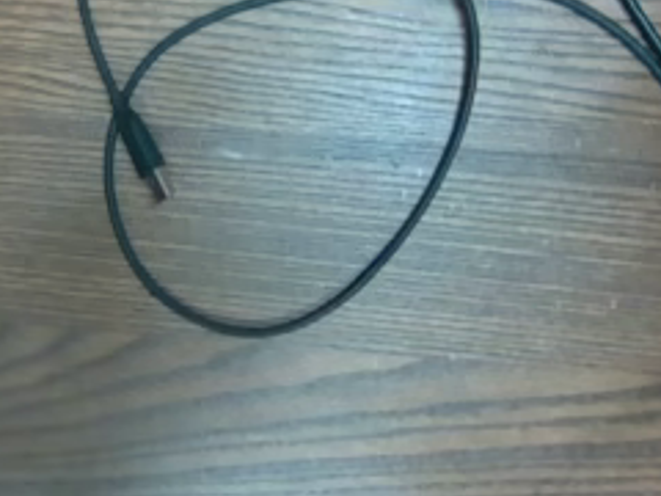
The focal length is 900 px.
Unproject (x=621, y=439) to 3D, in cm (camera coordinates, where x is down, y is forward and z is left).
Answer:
(8.2, 41.8, -12.0)

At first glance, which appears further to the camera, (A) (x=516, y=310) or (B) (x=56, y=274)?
(A) (x=516, y=310)

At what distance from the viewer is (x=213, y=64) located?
0.382 meters

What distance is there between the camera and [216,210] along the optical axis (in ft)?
1.270

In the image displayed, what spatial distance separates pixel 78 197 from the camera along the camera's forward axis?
37.8 cm

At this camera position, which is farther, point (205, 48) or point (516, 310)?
point (516, 310)

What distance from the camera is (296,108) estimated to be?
1.275ft

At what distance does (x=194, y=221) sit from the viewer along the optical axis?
386mm

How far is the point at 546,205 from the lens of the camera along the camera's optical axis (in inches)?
15.98

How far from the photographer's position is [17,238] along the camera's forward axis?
376 millimetres

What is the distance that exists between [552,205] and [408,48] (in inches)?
3.50

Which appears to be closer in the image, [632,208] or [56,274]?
[56,274]

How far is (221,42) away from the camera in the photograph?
15.05 inches

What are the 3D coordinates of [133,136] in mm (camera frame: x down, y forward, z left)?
(-47, 370, 82)

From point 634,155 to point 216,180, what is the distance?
173 mm

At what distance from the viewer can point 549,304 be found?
0.409m

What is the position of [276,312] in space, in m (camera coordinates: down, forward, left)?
(0.028, 0.394, 0.024)

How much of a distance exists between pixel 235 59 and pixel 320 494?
19.3 cm

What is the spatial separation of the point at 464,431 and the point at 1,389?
0.204 m

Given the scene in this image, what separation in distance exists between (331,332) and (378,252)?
4.0cm

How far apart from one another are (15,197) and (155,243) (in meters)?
0.065
